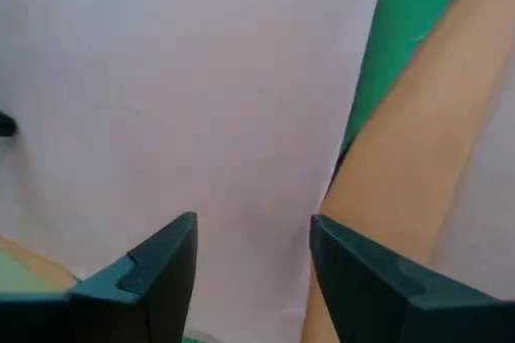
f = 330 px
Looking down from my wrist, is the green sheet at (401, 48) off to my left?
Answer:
No.
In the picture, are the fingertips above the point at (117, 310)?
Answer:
Yes.
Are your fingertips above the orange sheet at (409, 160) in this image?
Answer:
No.
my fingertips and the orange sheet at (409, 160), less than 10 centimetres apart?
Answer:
Yes.
